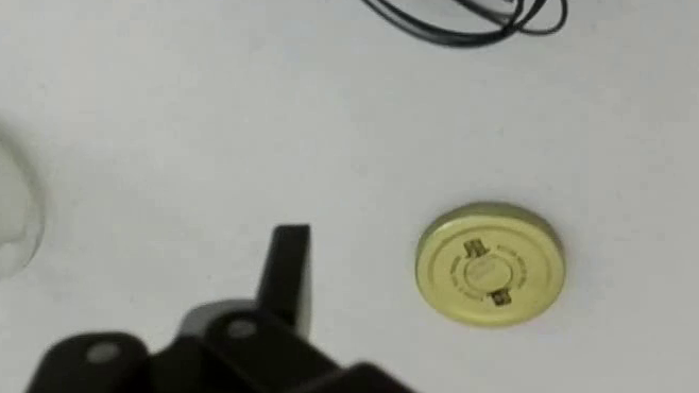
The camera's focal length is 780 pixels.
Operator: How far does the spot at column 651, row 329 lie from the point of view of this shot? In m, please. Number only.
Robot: 0.375
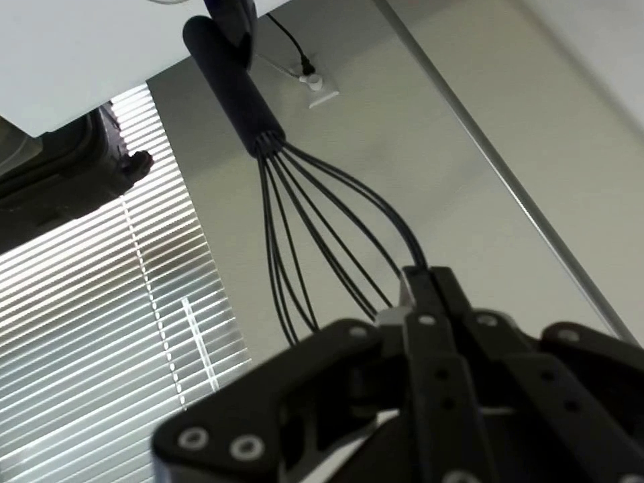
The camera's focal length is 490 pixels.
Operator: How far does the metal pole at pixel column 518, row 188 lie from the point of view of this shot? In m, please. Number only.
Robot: 0.566
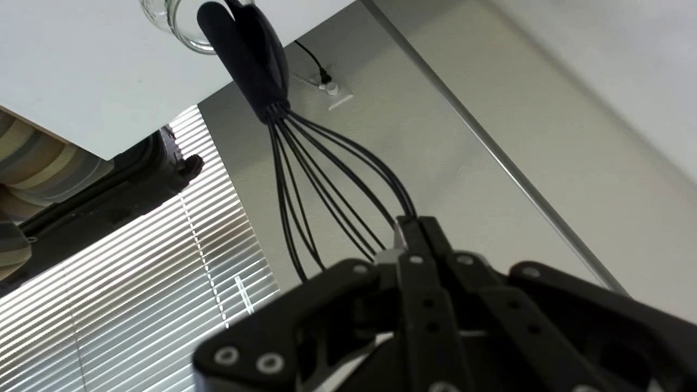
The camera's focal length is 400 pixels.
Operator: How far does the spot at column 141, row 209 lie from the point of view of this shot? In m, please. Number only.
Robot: 1.034
